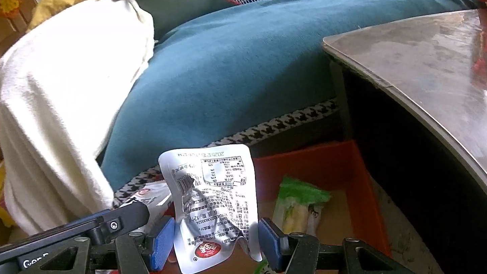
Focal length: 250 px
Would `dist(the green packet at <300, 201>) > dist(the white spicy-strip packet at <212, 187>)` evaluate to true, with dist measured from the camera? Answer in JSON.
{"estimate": "yes"}
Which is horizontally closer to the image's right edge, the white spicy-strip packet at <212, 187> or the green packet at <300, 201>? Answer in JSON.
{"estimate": "the green packet"}
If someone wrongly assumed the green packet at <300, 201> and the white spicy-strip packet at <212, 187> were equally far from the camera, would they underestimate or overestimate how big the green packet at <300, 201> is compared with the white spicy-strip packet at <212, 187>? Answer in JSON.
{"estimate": "underestimate"}
